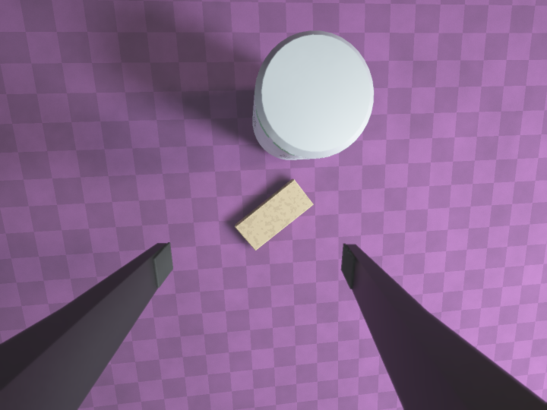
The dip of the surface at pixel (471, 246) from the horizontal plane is 0 degrees.
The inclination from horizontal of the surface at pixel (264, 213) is 0 degrees.
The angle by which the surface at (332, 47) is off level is 0 degrees.
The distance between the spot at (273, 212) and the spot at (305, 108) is 5.0 inches.
